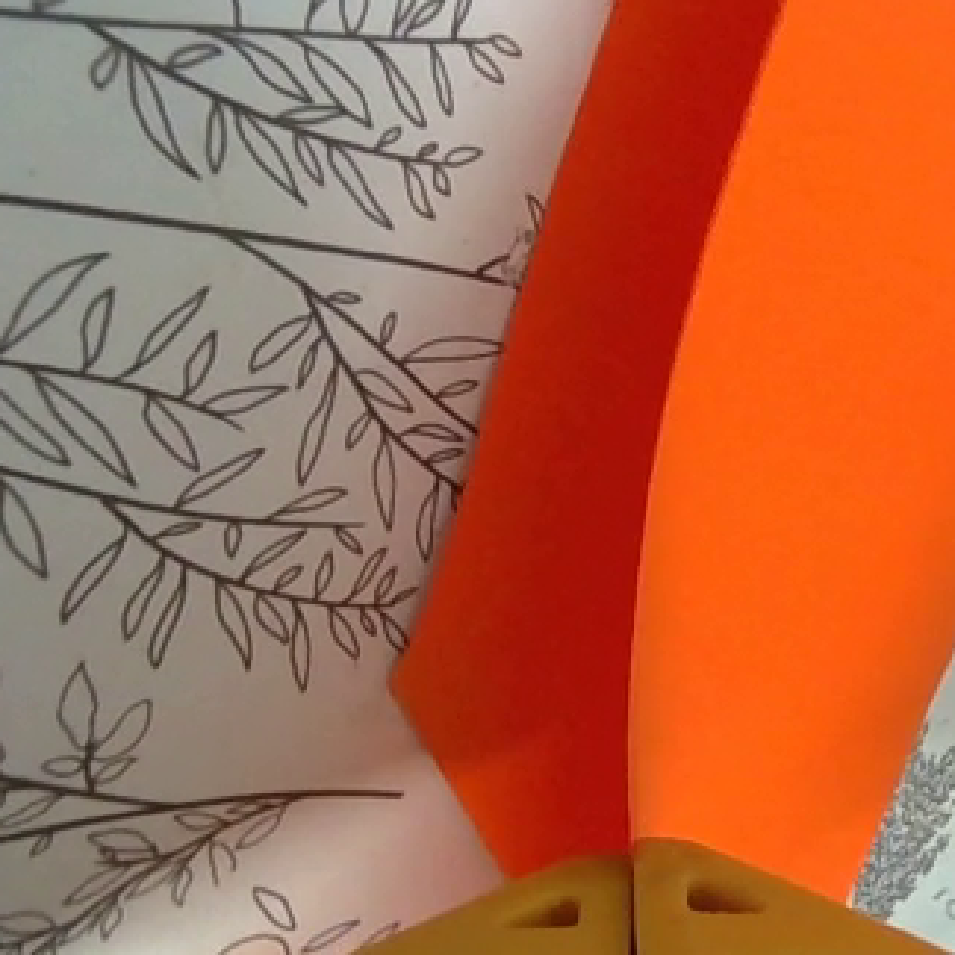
The gap between the jaw tips and the orange sheet at (906, 140) is about 7.2 cm.
I can touch the paper at (128, 119) with my fingertips by moving 3.0 cm left, 6.1 cm up and 0.1 cm forward.
